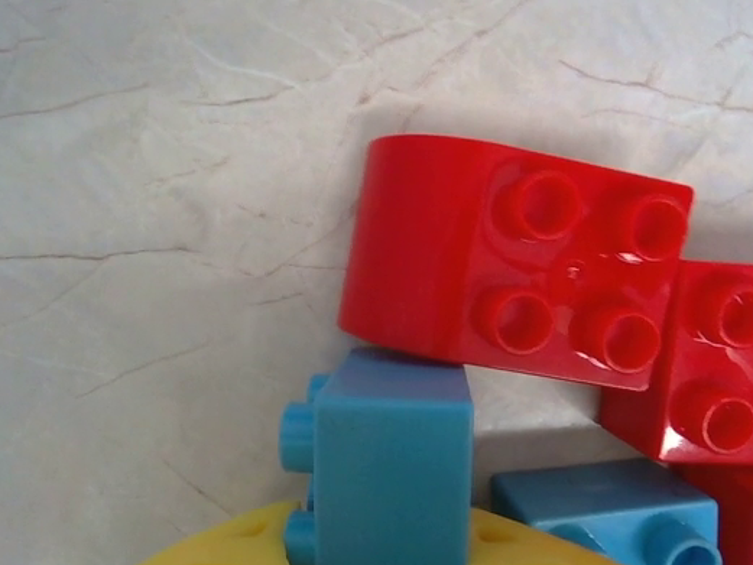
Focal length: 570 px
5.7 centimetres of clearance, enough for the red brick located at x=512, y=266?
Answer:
Yes.
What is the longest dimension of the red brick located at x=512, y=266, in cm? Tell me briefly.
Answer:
I'd say 4.8 centimetres.
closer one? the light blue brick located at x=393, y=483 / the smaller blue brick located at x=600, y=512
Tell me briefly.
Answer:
Should be the light blue brick.
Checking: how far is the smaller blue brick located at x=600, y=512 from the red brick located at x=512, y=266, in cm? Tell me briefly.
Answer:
Straight line: 4.1 centimetres.
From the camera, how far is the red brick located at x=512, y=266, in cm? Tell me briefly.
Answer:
Somewhere near 8.3 centimetres.
